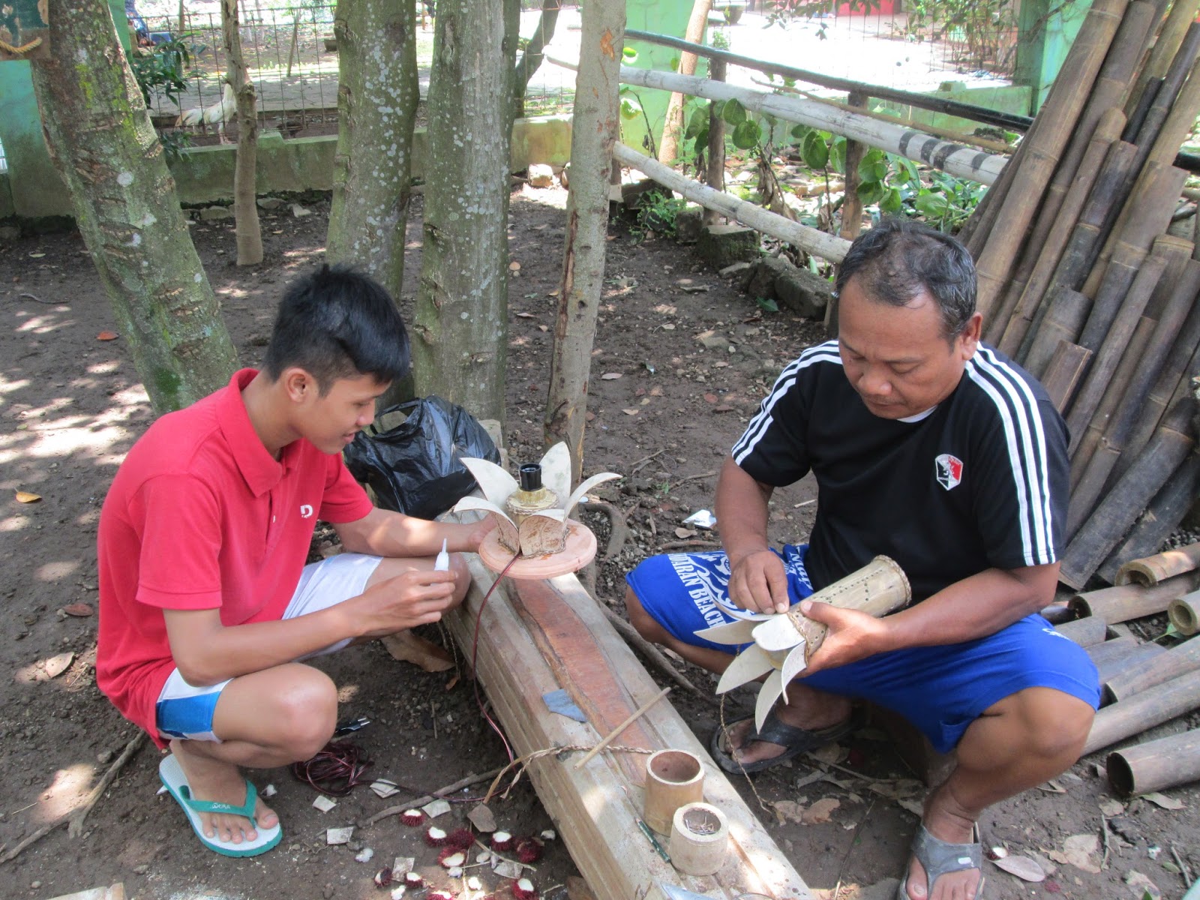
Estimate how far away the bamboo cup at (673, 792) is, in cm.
194.0
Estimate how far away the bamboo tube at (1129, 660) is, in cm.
290.0
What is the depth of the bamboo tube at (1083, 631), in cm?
302.3
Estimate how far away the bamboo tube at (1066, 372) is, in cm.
342.4
